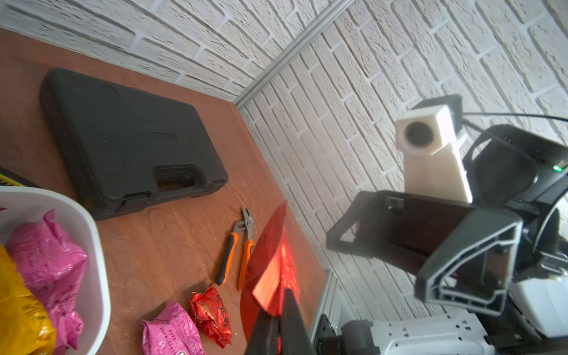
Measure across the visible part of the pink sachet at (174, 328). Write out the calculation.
Actual size ~ 6.8 cm
Edges: (144, 328), (197, 328)
Size in the image = 197 - 144 = 53 px
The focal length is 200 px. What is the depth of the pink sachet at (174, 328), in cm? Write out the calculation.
Depth = focal length * actual size / size in the image = 200 * 6.8 / 53 = 25.7 cm
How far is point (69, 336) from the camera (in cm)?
16.4
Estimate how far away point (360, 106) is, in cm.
64.7
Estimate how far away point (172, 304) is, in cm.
27.6
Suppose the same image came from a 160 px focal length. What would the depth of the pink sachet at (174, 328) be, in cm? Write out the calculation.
Depth = focal length * actual size / size in the image = 160 * 6.8 / 53 = 20.5 cm
